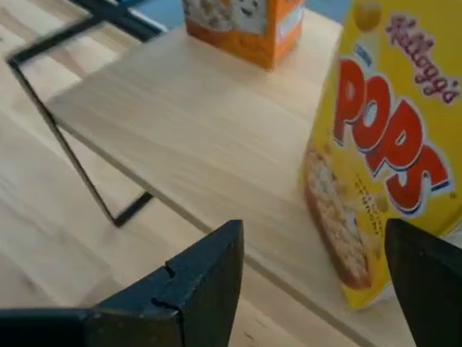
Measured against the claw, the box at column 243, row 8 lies left.
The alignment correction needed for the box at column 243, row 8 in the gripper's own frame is 3.6 centimeters to the left and 7.3 centimeters up.
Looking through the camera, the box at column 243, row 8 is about 21.2 centimeters away.
